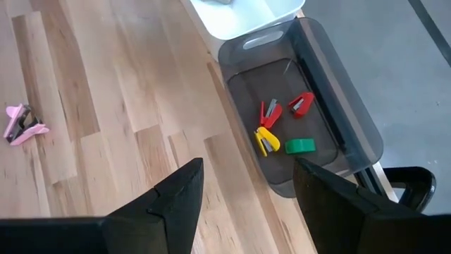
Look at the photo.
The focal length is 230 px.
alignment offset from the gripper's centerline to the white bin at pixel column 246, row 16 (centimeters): right: 1.7; up: 9.4
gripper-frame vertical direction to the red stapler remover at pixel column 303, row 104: down
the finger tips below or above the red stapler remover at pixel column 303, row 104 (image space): below
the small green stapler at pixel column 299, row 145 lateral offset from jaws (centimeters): right: 8.3
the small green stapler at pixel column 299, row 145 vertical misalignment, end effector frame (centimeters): down: 7.4
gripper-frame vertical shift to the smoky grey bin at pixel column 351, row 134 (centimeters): down: 6.0
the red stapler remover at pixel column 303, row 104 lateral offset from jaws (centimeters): right: 9.4
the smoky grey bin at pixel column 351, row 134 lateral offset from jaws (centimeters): right: 15.2
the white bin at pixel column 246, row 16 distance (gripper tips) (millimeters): 330
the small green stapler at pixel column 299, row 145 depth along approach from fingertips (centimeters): 18.0
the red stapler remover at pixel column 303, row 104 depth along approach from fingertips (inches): 8.6
